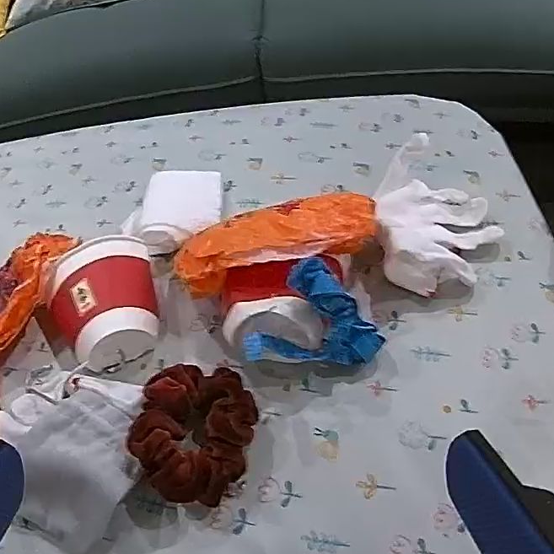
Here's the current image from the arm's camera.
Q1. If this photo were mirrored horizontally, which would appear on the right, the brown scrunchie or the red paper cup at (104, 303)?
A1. the red paper cup

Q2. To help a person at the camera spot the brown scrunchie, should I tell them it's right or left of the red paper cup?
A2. right

